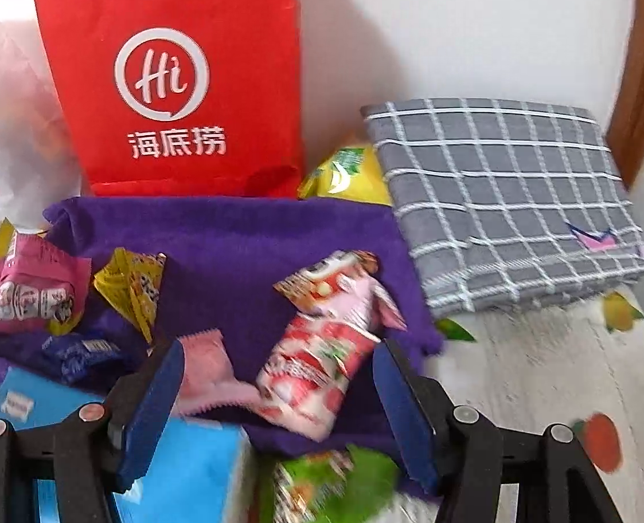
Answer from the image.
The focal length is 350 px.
Question: Depth estimate for the strawberry packet at pixel (318,361), please. Reply in plain English.
Answer: It's about 19.7 cm away.

Question: Is the green packet at pixel (318,499) in excess of 7 cm from the lens? Write 1 for yes and 0 for no.
Answer: 1

Question: What's farther from the viewpoint: the spot at pixel (195,132) or the spot at pixel (395,385)? Reply in plain English.
Answer: The farther one is the spot at pixel (195,132).

Question: Find the distance between the spot at pixel (327,38) and the camera. Reply in plain English.
Answer: The spot at pixel (327,38) sits about 31.8 cm away.

